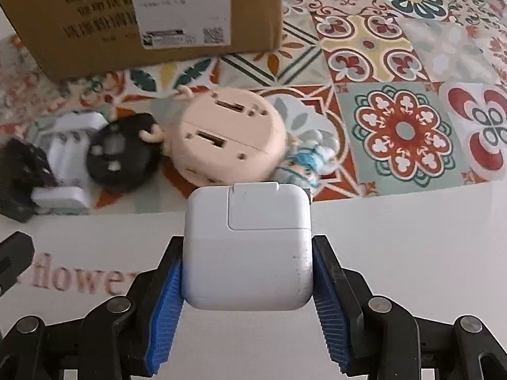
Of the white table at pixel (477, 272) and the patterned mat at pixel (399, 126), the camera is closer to the white table.
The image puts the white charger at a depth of 10.0 centimeters.
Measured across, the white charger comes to 4.2 centimeters.
